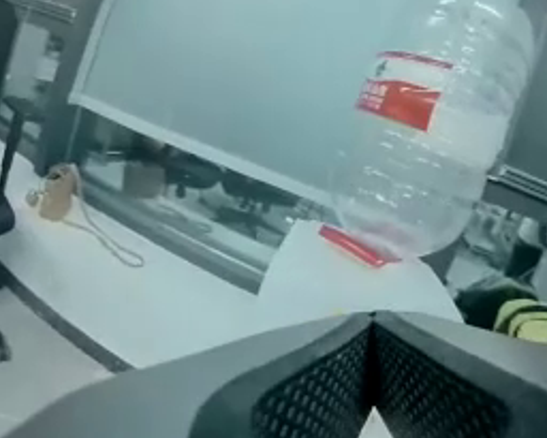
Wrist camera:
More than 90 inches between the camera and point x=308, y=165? no
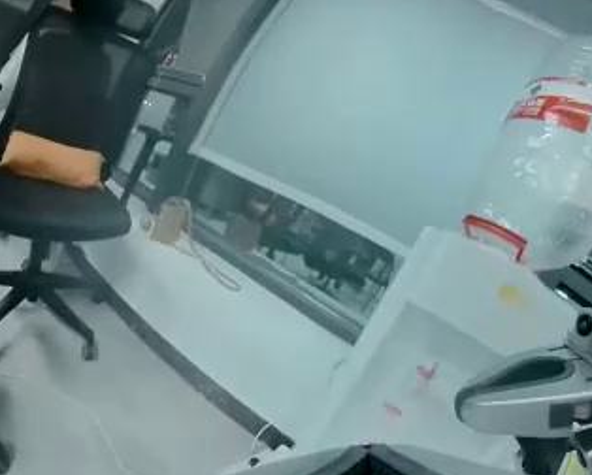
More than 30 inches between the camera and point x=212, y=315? yes
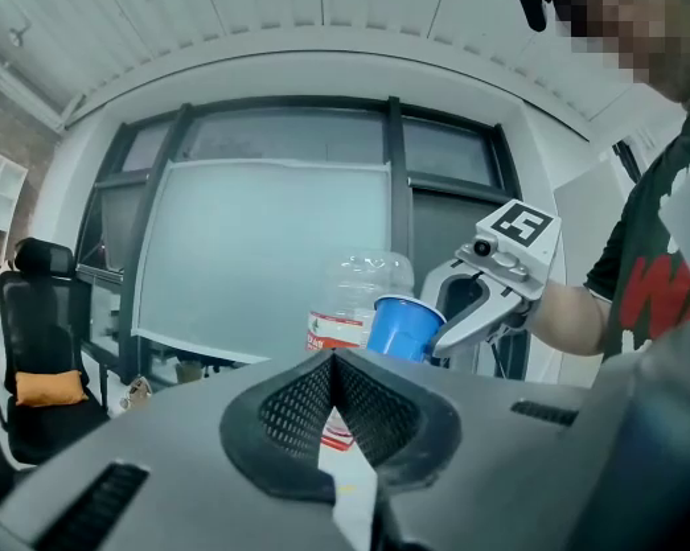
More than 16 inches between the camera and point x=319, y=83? yes
